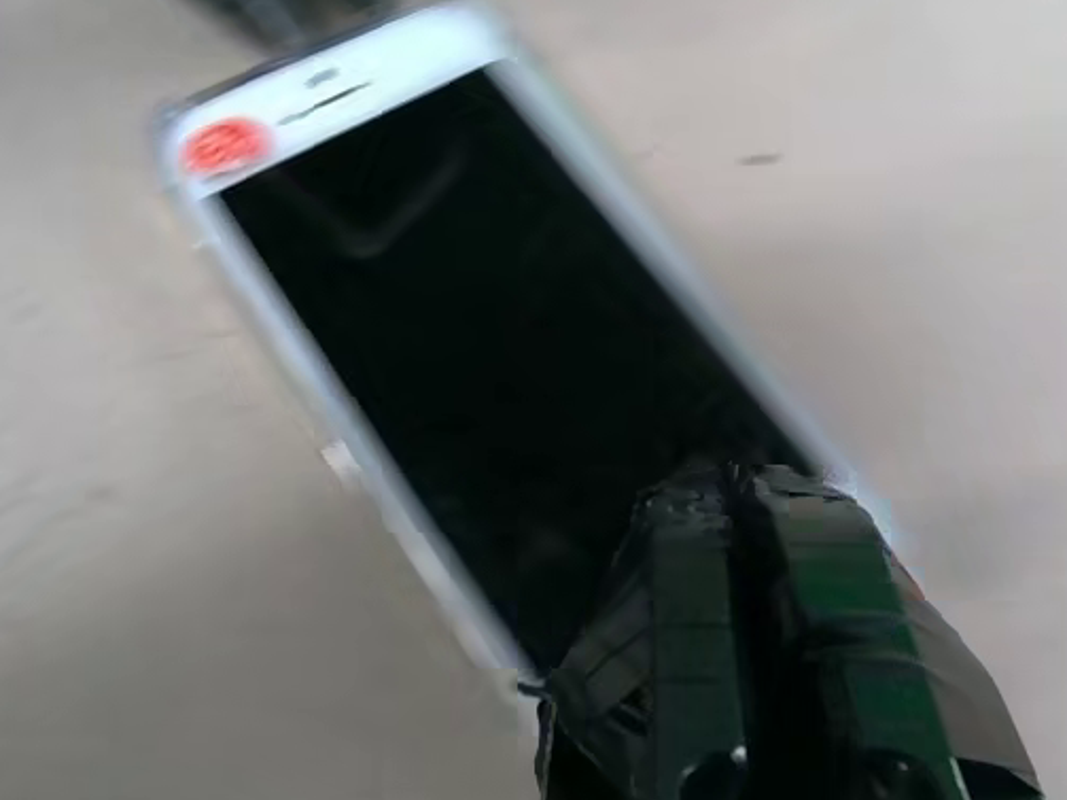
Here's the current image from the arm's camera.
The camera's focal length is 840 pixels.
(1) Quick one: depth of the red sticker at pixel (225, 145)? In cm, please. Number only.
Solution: 13.0
